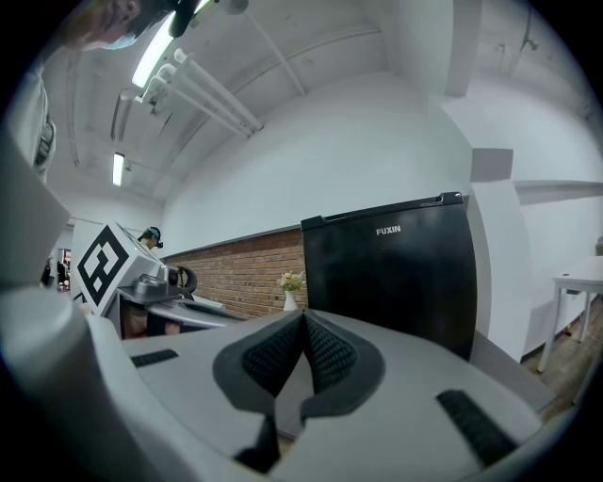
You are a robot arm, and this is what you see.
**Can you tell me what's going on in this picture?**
A fisheye view past a gripper's jaws shows a white-walled room with a black appliance, a small vase of flowers, a brick-patterned strip of wall, and people at the left.

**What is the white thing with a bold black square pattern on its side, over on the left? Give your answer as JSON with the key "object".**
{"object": "visual marker"}

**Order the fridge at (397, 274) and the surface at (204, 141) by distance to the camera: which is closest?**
the fridge at (397, 274)

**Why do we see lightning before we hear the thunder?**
Light travels much faster than sound, so the flash reaches us first.

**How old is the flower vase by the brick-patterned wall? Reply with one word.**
Unknown

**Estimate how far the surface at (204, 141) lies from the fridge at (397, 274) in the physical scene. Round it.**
10 feet

